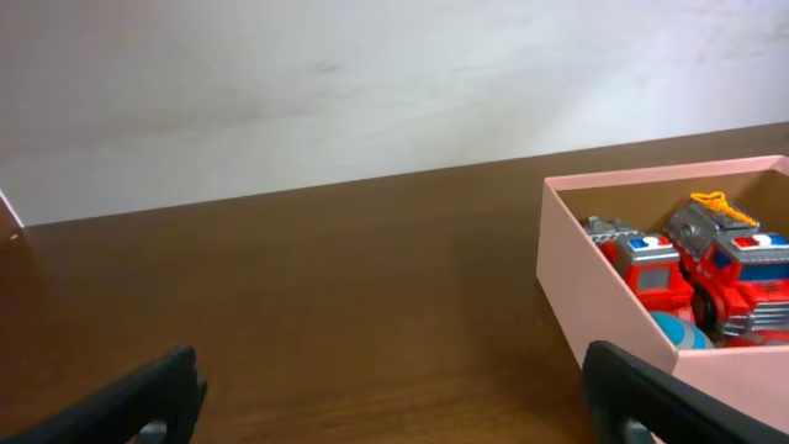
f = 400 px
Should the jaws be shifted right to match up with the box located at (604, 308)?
Yes
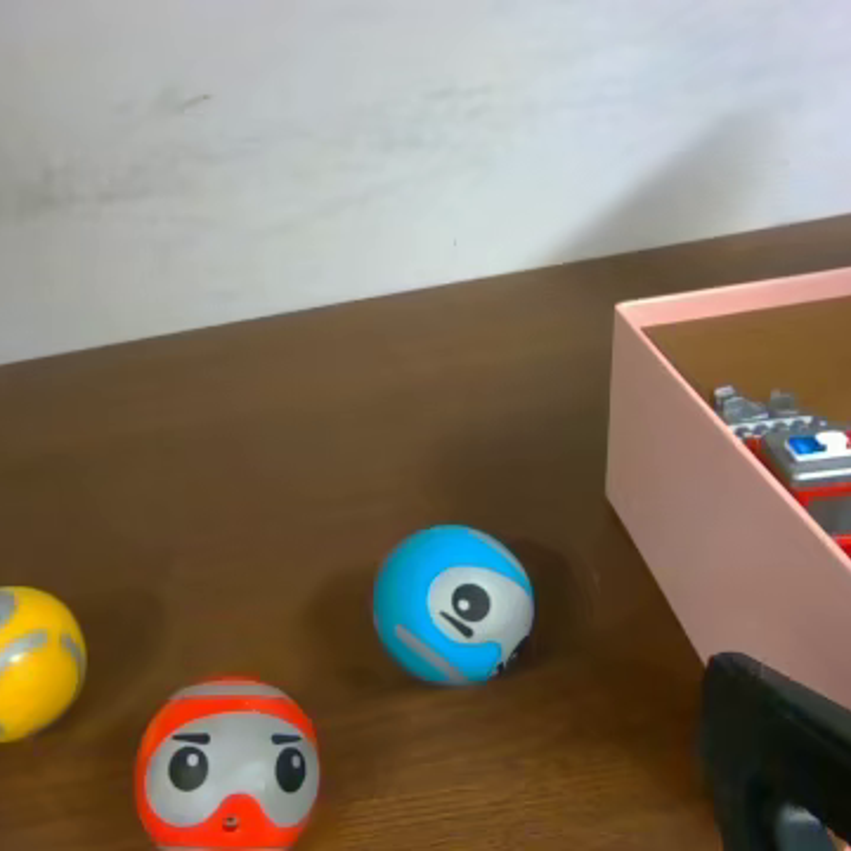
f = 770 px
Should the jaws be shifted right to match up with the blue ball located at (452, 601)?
Yes
